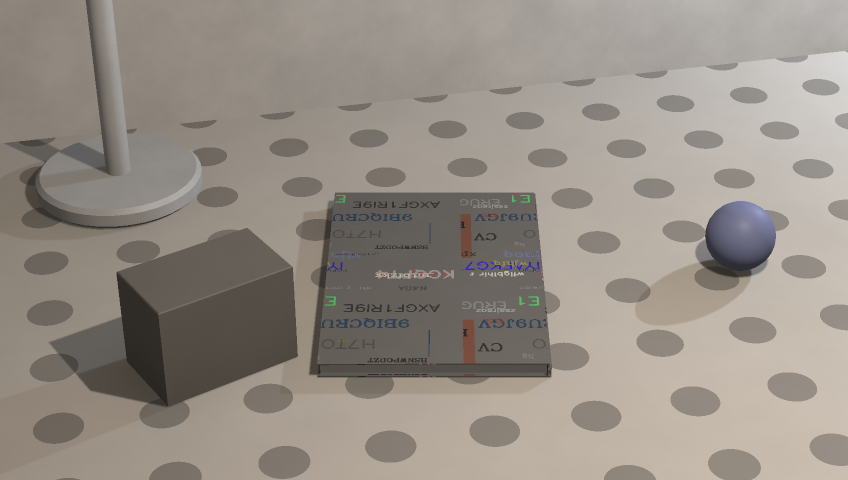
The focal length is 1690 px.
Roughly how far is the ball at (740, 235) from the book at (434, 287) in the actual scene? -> 0.187 m.
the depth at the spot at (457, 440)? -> 0.906 m.
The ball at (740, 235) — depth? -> 1.021 m.
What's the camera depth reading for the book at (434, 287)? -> 1.016 m.
